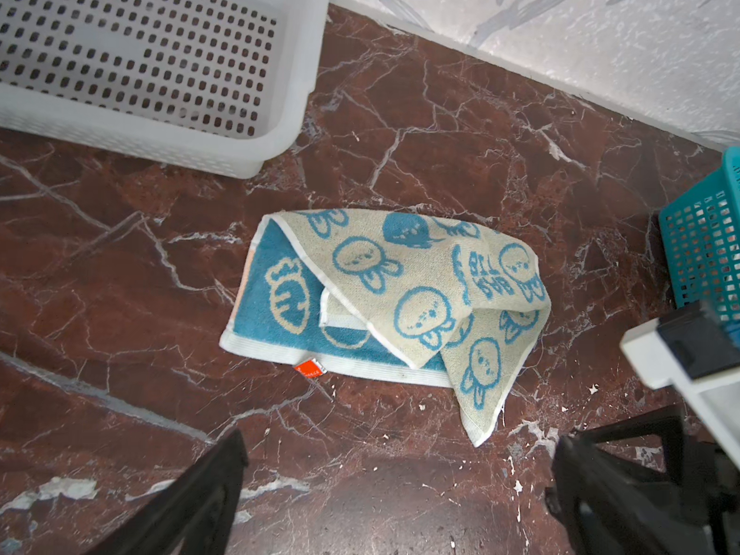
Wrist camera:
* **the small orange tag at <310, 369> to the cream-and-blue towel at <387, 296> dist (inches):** 3.5
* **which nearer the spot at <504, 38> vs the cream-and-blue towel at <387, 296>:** cream-and-blue towel at <387, 296>
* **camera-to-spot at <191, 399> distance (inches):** 10.4
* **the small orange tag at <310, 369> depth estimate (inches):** 10.9
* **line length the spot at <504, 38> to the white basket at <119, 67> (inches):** 17.7
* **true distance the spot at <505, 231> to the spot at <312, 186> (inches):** 9.0
